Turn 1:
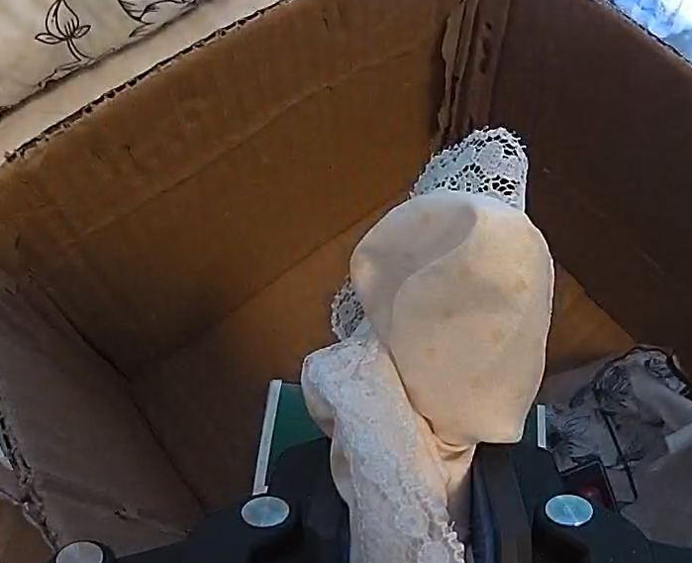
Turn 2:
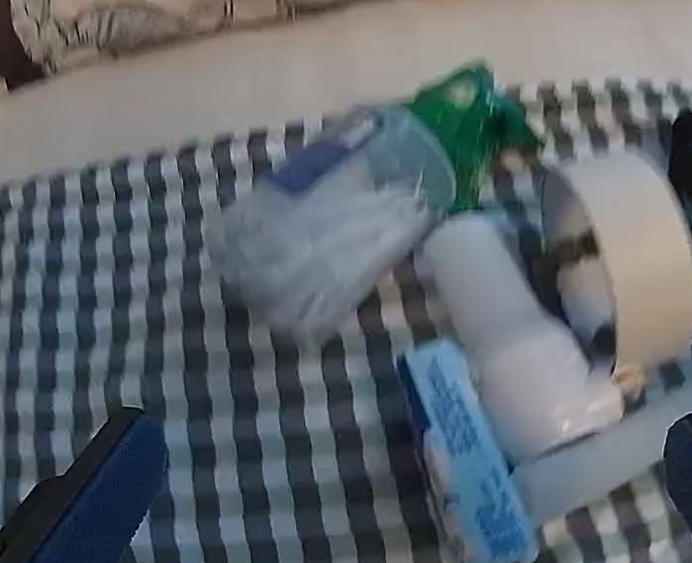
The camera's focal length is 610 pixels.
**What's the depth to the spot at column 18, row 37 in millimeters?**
344mm

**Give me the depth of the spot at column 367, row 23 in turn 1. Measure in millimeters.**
201mm

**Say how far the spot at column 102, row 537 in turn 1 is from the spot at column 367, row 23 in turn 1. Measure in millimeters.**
179mm

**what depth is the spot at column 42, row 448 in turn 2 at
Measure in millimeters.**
228mm

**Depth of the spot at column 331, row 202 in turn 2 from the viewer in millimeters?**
214mm

